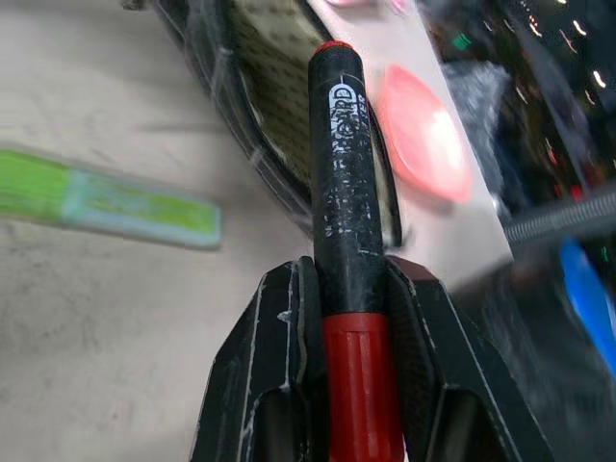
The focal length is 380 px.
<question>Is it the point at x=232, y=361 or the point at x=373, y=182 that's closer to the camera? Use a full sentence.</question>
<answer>Of the point at x=232, y=361 and the point at x=373, y=182, the lower depth value goes to the point at x=232, y=361.</answer>
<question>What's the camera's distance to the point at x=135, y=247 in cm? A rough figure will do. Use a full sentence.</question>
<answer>Relative to the camera, the point at x=135, y=247 sits at a depth of 19 cm.</answer>
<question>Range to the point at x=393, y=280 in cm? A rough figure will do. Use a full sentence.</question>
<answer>The point at x=393, y=280 has a depth from the camera of 8 cm.</answer>
